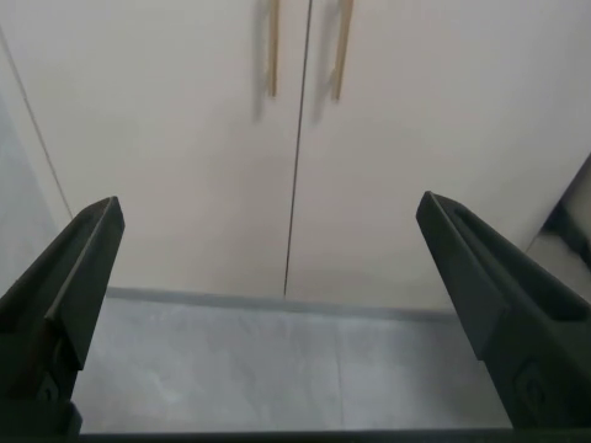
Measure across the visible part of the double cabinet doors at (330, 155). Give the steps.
Physical size ~ 78.3 cm
Endpoints: (48, 155), (586, 155)
Apparent size = 586 - 48 = 538 px
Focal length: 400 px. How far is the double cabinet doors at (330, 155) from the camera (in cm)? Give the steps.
Depth = focal length * physical size / apparent size = 400 * 78.3 / 538 = 58.2 cm
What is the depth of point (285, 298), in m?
0.817
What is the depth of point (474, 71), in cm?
48.0
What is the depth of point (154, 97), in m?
0.546
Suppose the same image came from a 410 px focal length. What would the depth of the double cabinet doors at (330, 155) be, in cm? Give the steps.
Depth = focal length * physical size / apparent size = 410 * 78.3 / 538 = 59.7 cm
